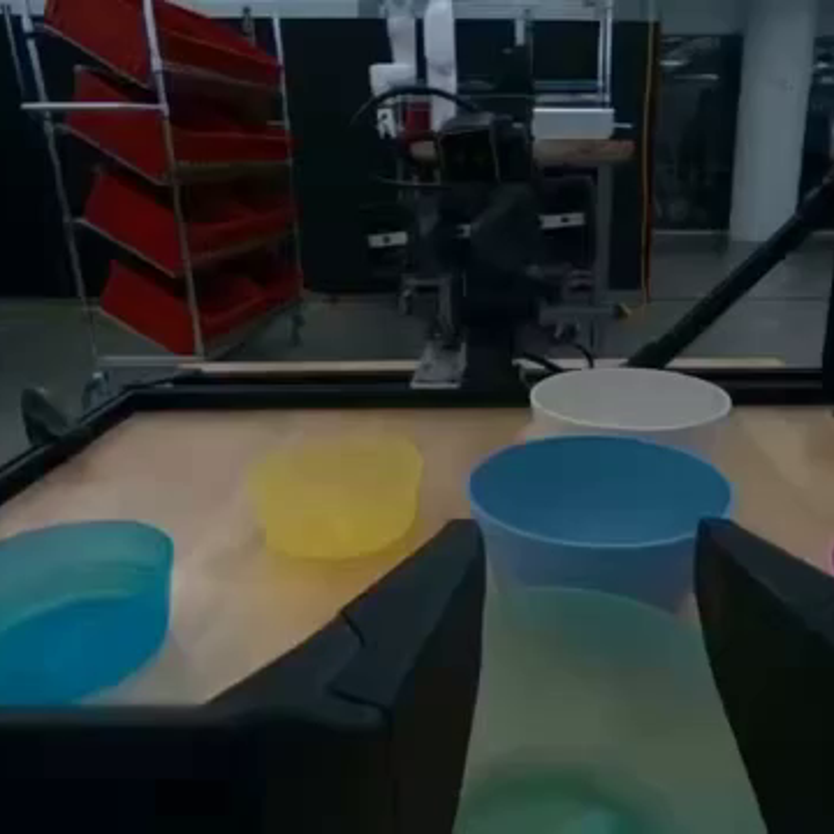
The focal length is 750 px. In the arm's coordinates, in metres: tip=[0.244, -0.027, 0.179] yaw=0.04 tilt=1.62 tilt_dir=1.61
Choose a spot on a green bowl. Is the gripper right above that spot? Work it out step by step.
Green bowl: at (582, 693)
Spot straight below the gripper: below the picture
Offset right in the picture ~ 0.014 m
Offset up in the picture ~ 0.179 m
Picture right, in the arm's axes = (cos(yaw), sin(yaw)) = (cos(0.04), sin(0.04)) = (0.999, 0.040)
Picture up, in the arm's axes = (-sin(yaw), cos(yaw)) = (-0.040, 0.999)
Move = offset right * picture right + offset up * picture up = 0.014 * (0.999, 0.040) + 0.179 * (-0.040, 0.999) = (0.007, 0.179) m
Goal = tip + move = (0.244, -0.027) + (0.007, 0.179) = (0.251, 0.152) m
Length of the move = sqrt(0.007**2 + 0.179**2) = 0.179 m
Lined up (within 0.02 m)? 0.179 >= 0.02, so no
